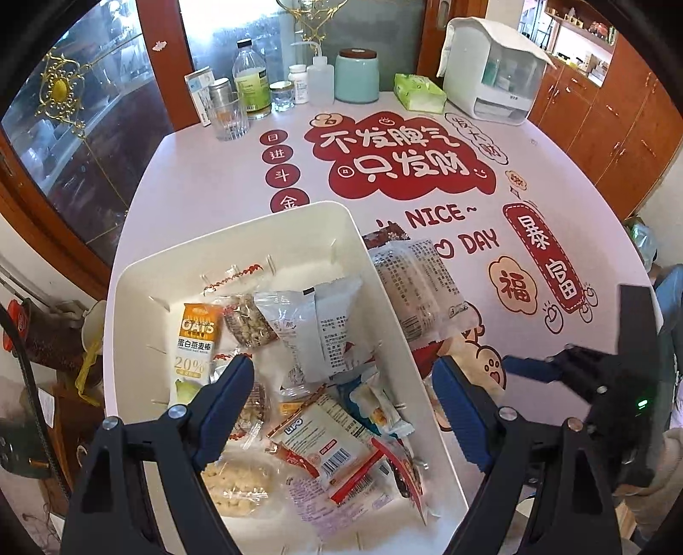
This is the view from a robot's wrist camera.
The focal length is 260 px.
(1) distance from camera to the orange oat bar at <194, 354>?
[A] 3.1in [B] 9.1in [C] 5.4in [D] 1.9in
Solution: B
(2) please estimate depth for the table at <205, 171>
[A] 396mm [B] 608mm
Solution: A
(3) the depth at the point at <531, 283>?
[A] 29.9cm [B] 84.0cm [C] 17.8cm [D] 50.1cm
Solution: A
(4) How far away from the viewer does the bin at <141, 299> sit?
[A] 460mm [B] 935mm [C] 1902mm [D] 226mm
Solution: D
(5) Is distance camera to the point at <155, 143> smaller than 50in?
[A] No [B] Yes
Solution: B
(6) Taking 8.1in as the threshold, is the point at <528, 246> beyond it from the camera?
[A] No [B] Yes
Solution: B
